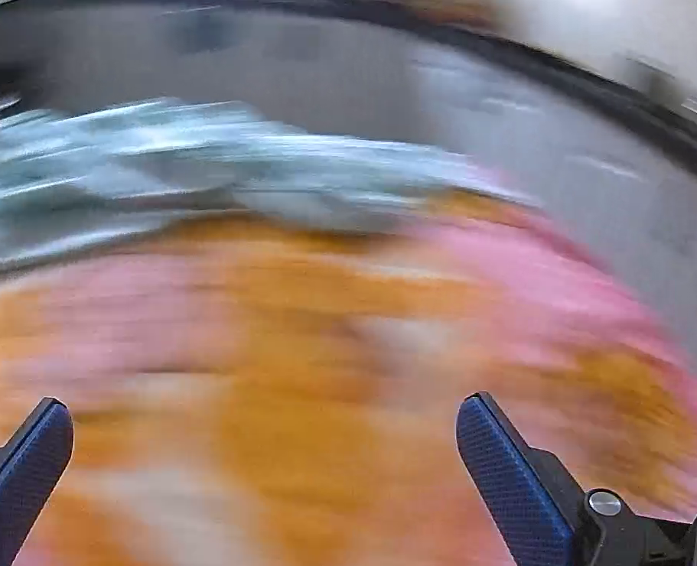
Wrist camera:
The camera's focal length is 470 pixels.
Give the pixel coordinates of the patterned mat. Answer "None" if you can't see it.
[258, 403]

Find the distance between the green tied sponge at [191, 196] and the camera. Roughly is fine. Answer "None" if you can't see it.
None

